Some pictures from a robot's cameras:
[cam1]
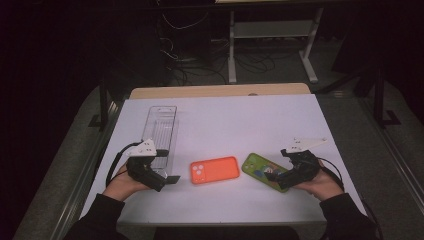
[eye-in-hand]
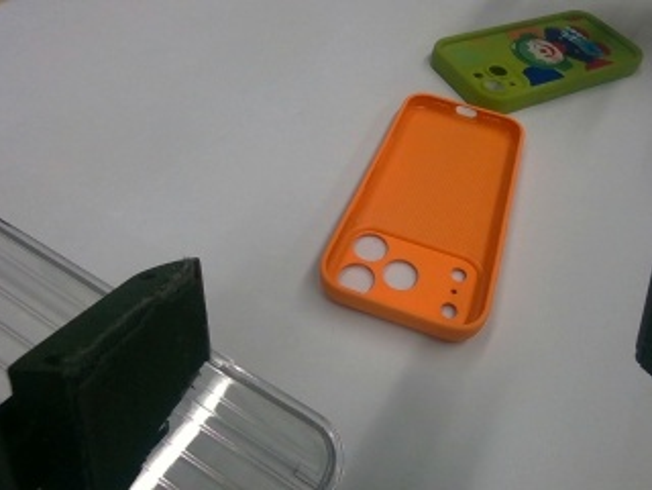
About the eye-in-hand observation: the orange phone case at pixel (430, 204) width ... 76 millimeters
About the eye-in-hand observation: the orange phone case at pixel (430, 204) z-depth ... 231 millimeters
